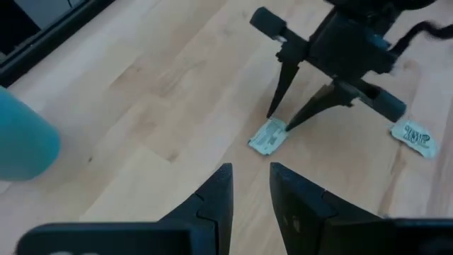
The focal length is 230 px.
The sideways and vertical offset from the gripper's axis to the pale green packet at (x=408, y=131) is 22.3 centimetres to the right and 4.7 centimetres down.
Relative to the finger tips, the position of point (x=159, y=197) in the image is lower.
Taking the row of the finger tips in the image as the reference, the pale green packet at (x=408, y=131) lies above it.
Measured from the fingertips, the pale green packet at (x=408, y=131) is 29.2 centimetres away.
